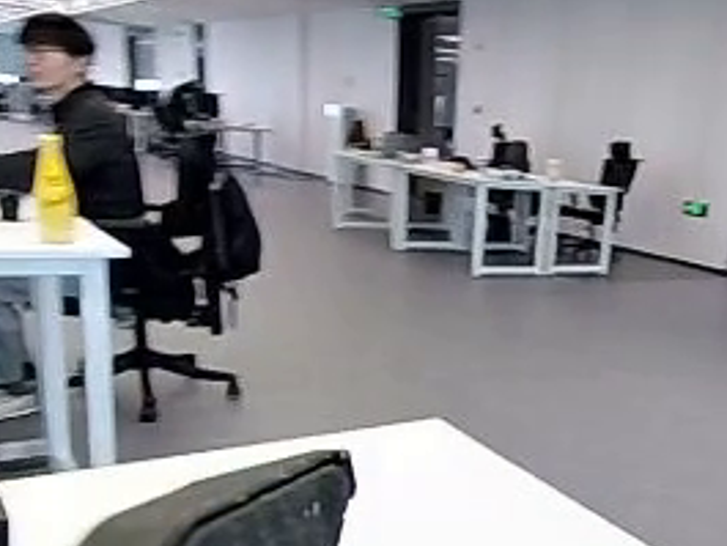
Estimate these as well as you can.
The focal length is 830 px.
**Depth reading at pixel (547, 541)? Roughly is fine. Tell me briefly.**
The depth is 65 centimeters.

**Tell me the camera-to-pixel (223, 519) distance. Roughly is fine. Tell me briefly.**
About 8 centimeters.

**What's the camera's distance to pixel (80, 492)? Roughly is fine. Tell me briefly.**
Estimated at 77 centimeters.

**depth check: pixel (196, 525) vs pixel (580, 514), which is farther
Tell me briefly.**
Looks like pixel (580, 514).

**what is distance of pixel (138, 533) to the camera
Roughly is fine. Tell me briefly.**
It's 8 centimeters away.

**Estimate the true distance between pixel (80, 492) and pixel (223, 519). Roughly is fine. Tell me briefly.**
The distance is about 75 centimeters.

